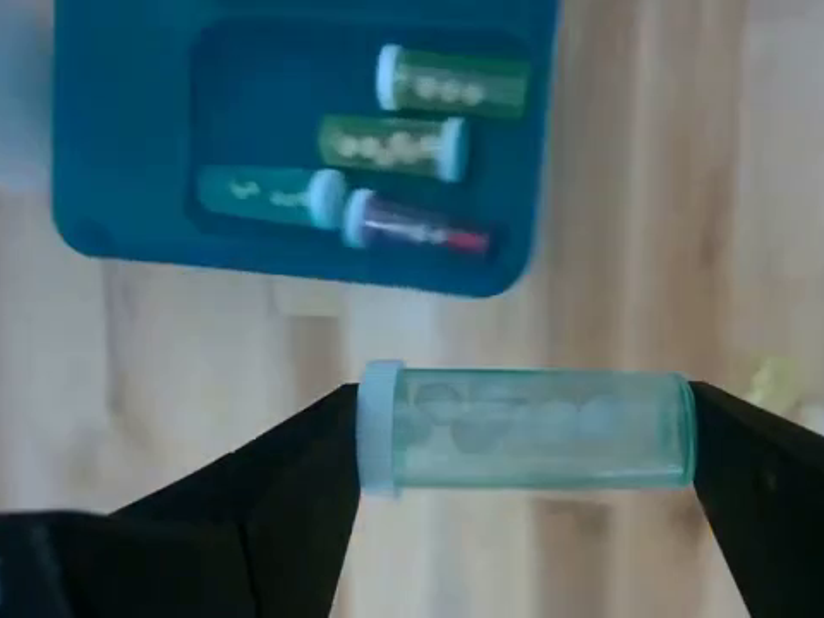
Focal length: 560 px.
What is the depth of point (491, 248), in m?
0.250
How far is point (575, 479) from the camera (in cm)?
10.2
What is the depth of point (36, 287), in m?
0.288
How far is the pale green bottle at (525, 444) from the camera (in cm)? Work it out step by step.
Actual size ≈ 2.2 cm
Endpoints: (525, 369), (525, 488)
Size in the image = 488 - 369 = 119 px
Distance = focal length · actual size / size in the image = 560 · 2.2 / 119 = 10.4 cm
